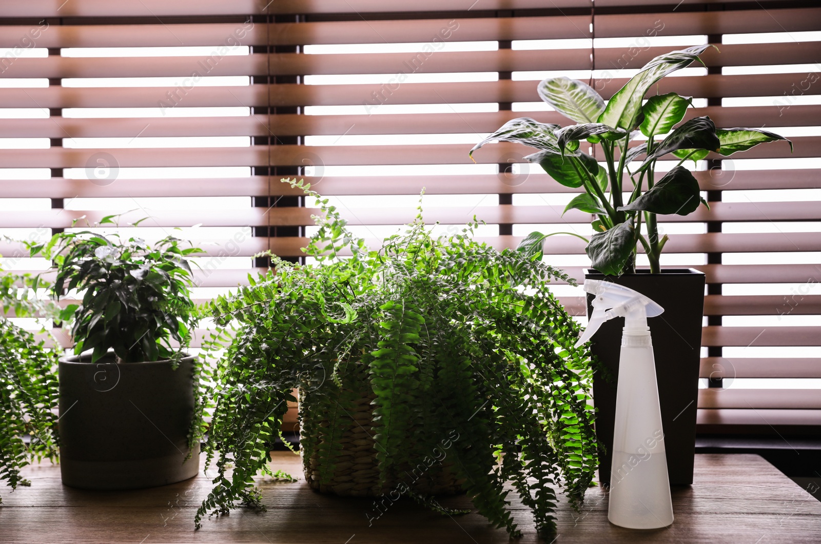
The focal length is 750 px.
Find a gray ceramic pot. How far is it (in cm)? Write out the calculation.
Position in the image: (125, 422)
Endpoints: (58, 424), (190, 422)
Apparent size = sqrt((190 - 58)**2 + (424 - 422)**2) = 132 px
Actual size ~ 15.9 cm
Distance = focal length * actual size / apparent size = 750 * 15.9 / 132 = 90.3 cm
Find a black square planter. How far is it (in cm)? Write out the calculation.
Position in the image: (668, 363)
Endpoints: (663, 270), (670, 483)
Apparent size = sqrt((670 - 663)**2 + (483 - 270)**2) = 213 px
Actual size ~ 25.0 cm
Distance = focal length * actual size / apparent size = 750 * 25.0 / 213 = 88.0 cm
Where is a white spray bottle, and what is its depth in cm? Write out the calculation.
Position in the image: (633, 412)
Endpoints: (618, 285), (645, 528)
Apparent size = sqrt((645 - 618)**2 + (528 - 285)**2) = 244 px
Actual size ~ 26.2 cm
Distance = focal length * actual size / apparent size = 750 * 26.2 / 244 = 80.5 cm
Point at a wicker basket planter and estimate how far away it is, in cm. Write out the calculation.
Position in the image: (357, 445)
Endpoints: (299, 408), (457, 493)
Apparent size = sqrt((457 - 299)**2 + (493 - 408)**2) = 179 px
Actual size ~ 20.1 cm
Distance = focal length * actual size / apparent size = 750 * 20.1 / 179 = 84.2 cm
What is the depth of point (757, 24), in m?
1.095
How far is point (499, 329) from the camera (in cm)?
84.6
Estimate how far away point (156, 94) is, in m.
1.146
